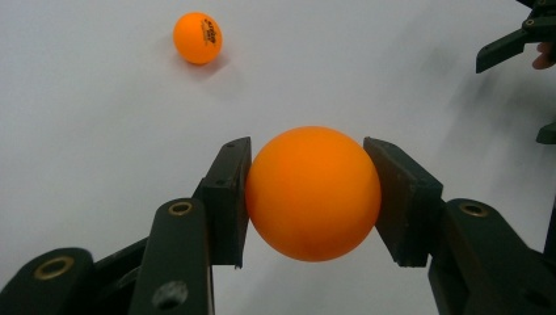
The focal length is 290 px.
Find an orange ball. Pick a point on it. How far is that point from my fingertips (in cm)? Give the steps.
Where the fingertips would meet: pixel (303, 162), depth ~ 11.2 cm
Orange ball: pixel (314, 184), depth ~ 7.7 cm
Forward = object depth - fingertip depth = 7.7 - 11.2 = -3.5 cm
Right of the fingertips ~ 0.0 cm
Down from the fingertips ~ 0.5 cm
Total distance = sqrt(forward**2 + right**2 + down**2) = sqrt((-3.5)**2 + 0.0**2 + 0.5**2) = 3.5 cm
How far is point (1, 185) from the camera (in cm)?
18.7
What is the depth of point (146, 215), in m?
0.192
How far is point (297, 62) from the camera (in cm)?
27.3
